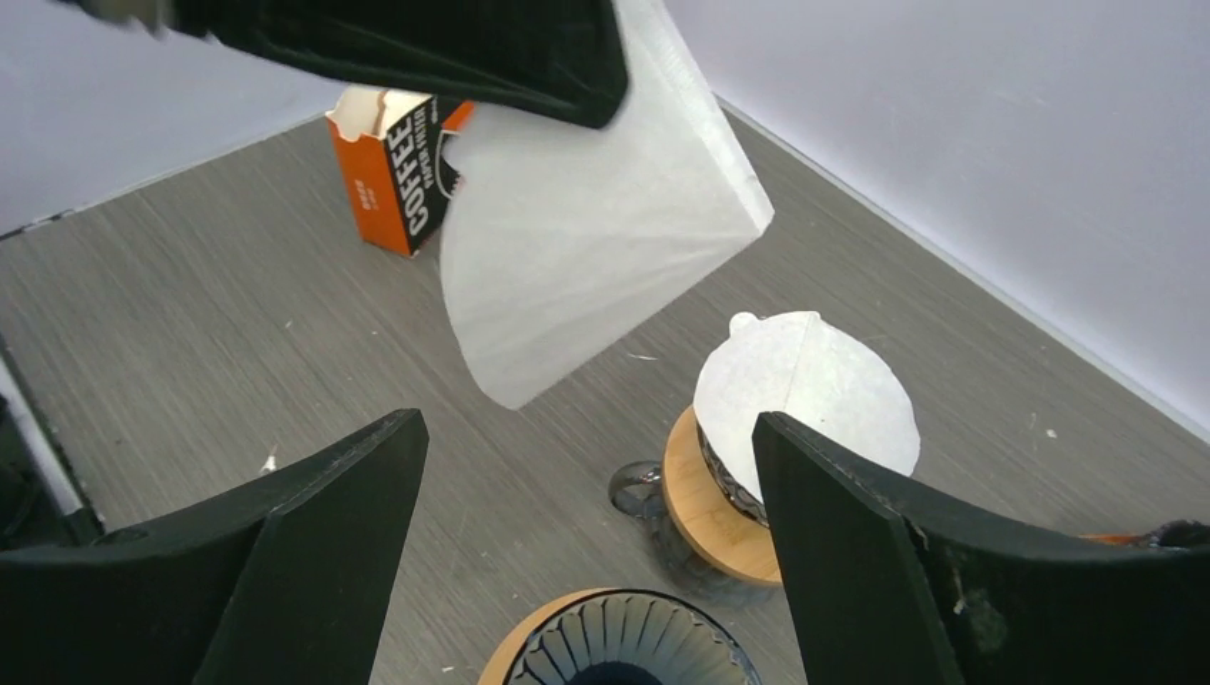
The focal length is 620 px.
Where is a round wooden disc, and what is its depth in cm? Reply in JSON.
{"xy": [728, 538], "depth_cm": 33.1}
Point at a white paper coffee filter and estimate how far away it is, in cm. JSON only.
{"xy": [792, 367], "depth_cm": 30.1}
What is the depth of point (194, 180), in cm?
57.2
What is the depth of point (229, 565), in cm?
7.1
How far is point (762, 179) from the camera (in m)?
0.662
